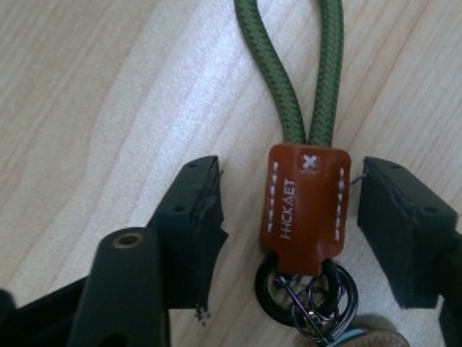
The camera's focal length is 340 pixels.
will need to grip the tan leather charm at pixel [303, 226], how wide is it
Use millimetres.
25 mm.

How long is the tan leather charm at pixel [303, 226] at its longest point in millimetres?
39 mm.

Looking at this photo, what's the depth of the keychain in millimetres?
102 mm.

